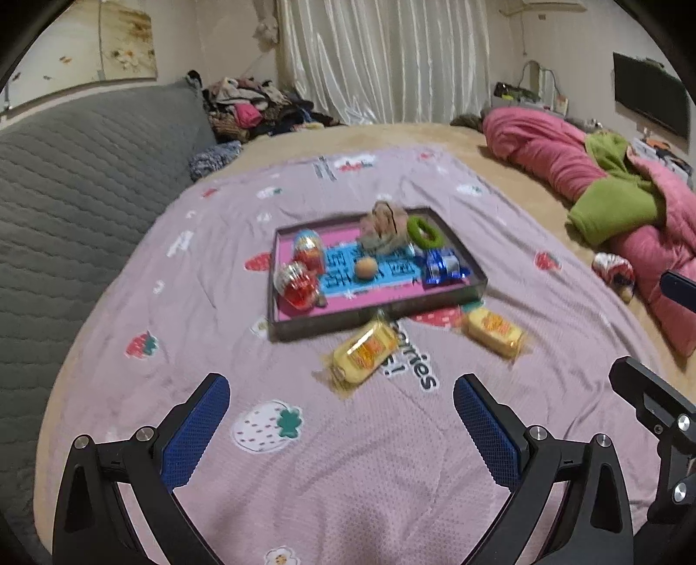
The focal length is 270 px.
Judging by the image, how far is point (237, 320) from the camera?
37.1cm

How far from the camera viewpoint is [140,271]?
0.475 metres

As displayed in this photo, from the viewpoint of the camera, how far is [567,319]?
297 mm

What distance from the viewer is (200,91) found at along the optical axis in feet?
3.867

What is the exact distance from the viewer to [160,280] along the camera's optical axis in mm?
450

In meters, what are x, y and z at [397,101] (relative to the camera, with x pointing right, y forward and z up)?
(0.527, 2.089, 1.941)

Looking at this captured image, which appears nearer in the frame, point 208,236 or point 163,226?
point 208,236

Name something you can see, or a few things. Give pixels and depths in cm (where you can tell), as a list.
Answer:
- crumpled tan cloth (383, 226): 44.9 cm
- pink quilt (566, 157)
- tray (369, 311): 34.0 cm
- blanket (305, 478): 21.1 cm
- blue foil packet (444, 267): 37.4 cm
- small orange ball (366, 267): 39.2 cm

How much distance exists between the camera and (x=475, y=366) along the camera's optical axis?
0.907ft

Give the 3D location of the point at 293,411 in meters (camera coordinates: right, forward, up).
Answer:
(-0.054, 0.266, -0.121)

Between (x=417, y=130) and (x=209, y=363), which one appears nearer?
(x=209, y=363)

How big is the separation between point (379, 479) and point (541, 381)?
0.215 meters

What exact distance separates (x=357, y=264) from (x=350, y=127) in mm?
1355

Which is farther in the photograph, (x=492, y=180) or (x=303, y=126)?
(x=303, y=126)

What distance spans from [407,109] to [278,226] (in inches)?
99.03

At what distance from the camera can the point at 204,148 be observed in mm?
1176

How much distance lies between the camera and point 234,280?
0.435m

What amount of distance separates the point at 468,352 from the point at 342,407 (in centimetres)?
16.0
